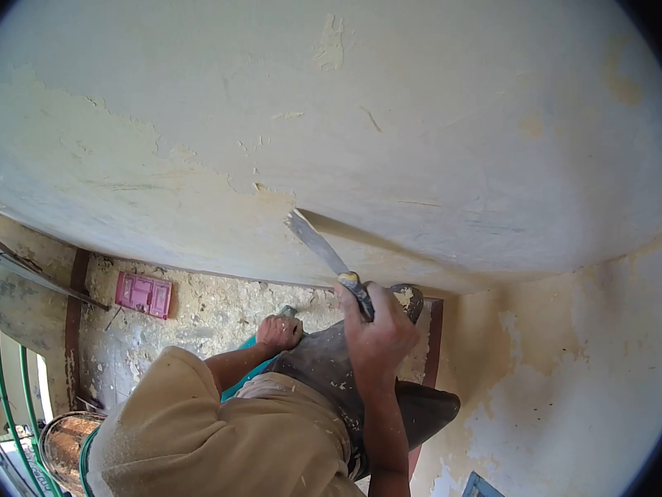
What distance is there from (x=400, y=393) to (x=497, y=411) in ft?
0.924

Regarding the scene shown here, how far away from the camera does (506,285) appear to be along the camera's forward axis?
546 mm

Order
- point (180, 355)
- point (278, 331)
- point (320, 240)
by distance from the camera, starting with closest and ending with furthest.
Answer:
point (180, 355) → point (320, 240) → point (278, 331)

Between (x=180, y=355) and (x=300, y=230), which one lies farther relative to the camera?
(x=300, y=230)

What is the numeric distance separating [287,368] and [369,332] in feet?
0.899

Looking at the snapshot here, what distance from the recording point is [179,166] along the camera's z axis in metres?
0.178

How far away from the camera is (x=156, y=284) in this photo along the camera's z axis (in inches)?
36.19

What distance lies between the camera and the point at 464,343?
70.4 centimetres

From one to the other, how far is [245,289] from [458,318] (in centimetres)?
81.6

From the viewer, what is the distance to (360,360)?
261 millimetres

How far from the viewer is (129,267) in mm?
939

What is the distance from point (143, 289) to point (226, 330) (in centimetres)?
44.7

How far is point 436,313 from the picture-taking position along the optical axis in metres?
0.956

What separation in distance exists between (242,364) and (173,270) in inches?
30.51

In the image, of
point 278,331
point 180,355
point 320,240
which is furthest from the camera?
point 278,331

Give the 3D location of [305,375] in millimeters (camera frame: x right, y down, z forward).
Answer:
(-46, 244, 444)

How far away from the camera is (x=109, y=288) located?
90.5cm

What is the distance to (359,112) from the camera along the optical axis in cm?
11.8

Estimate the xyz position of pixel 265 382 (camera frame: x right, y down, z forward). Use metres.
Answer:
(-0.124, 0.258, 0.430)

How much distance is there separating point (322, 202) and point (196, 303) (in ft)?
3.097

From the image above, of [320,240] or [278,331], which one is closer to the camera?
[320,240]

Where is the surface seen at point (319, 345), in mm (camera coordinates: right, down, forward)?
(-22, 203, 503)
